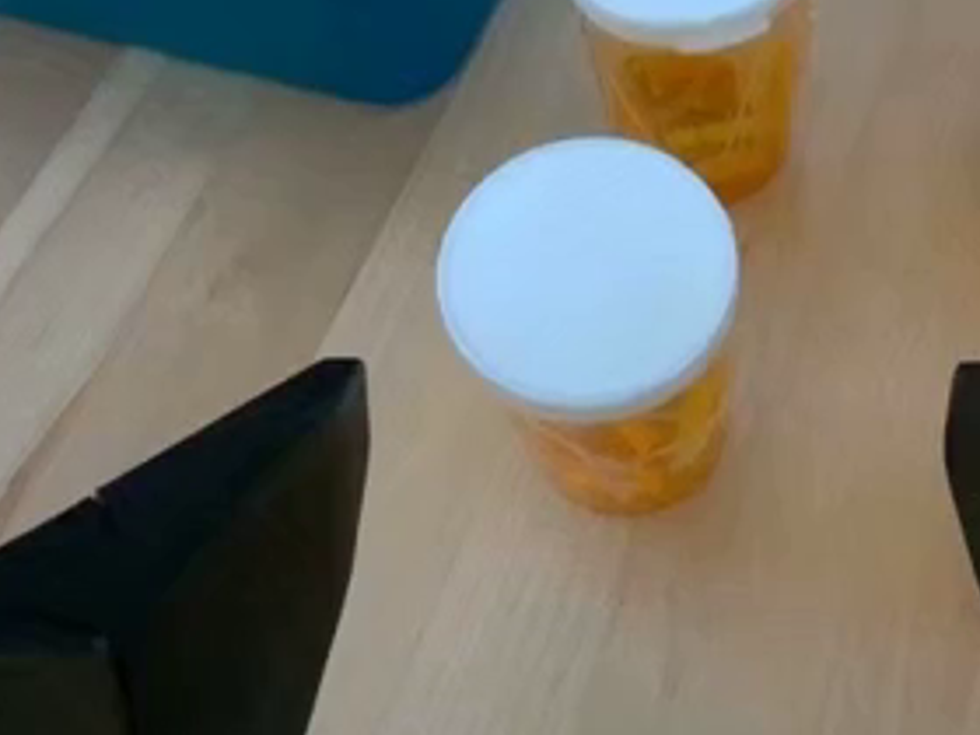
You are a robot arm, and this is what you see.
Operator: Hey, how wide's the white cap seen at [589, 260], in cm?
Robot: Approximately 4.4 cm.
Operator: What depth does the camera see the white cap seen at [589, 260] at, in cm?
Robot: Maybe 16.9 cm.
